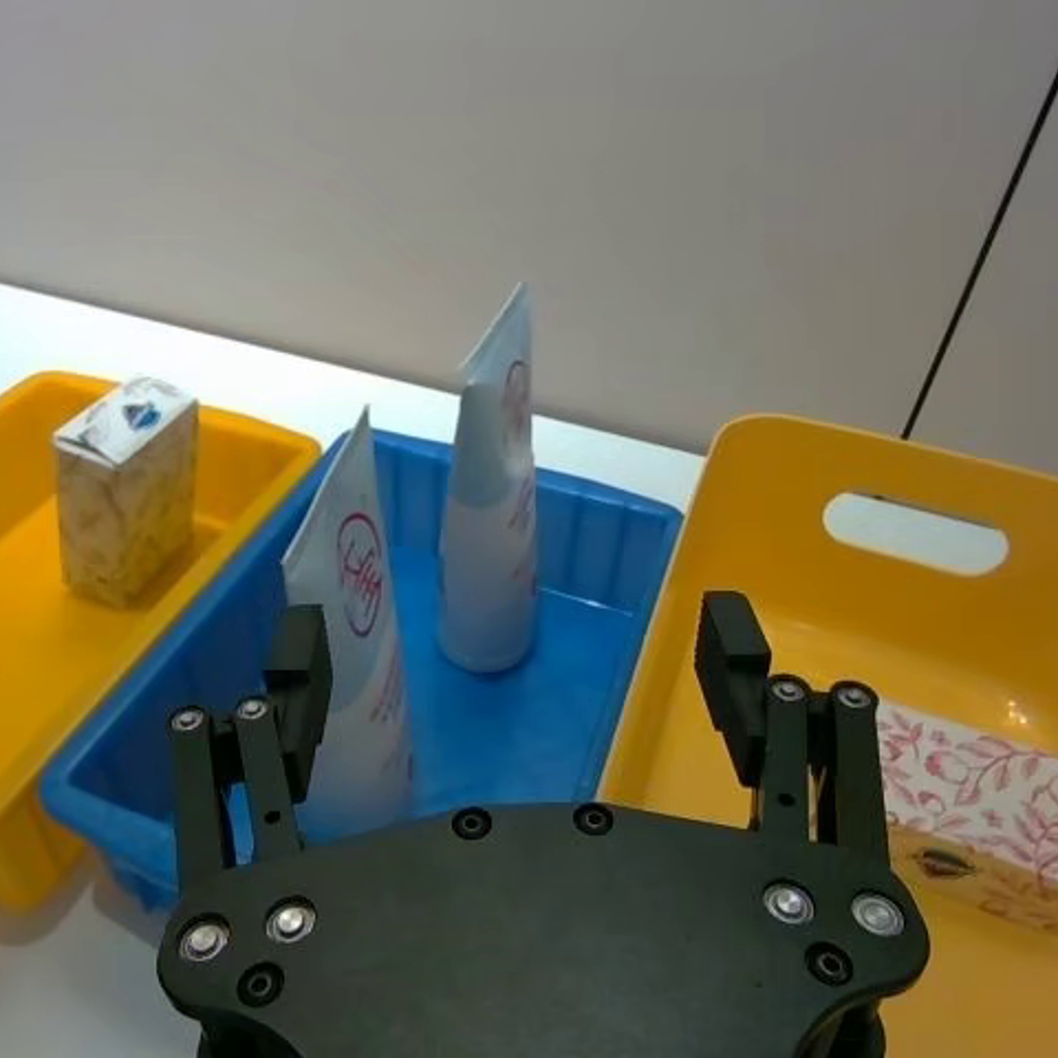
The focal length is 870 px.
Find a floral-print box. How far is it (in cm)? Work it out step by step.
Pixel: (988, 810)
Edges: (958, 901), (1008, 739)
Size in the image = sqrt((1008 - 958)^2 + (901 - 739)^2) = 170 px
Physical size ≈ 6.9 cm
Distance from the camera = focal length * physical size / size in the image = 870 * 6.9 / 170 = 35.3 cm
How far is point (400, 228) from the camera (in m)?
0.55
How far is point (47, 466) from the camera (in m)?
0.47
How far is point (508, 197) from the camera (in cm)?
51.8
